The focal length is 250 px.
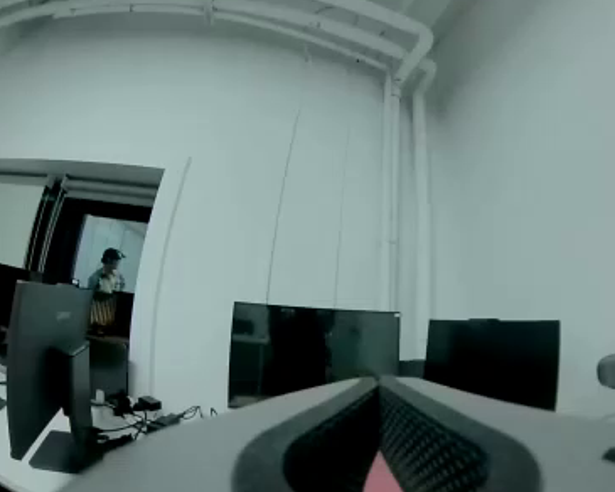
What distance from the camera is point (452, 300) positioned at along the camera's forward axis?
1188 mm

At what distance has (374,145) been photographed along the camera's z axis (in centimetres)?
137.6

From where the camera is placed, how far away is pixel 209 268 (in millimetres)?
1096

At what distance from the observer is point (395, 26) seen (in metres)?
1.14

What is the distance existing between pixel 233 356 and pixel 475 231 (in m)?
1.26

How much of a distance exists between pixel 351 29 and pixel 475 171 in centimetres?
110.3

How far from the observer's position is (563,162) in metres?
0.66

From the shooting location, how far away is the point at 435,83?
1661 millimetres

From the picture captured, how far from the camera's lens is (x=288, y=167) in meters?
1.26

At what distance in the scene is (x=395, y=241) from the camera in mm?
1170

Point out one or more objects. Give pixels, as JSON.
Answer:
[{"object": "person", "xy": [108, 273]}]

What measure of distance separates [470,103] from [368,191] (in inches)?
35.98

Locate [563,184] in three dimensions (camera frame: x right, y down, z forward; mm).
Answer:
(981, -267, 662)

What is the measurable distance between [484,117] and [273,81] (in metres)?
1.24

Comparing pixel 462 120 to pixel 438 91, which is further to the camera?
pixel 438 91

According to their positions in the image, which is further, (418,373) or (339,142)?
(339,142)

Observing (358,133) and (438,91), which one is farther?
(438,91)

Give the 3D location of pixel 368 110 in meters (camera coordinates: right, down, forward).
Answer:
(0.339, -0.844, 1.435)
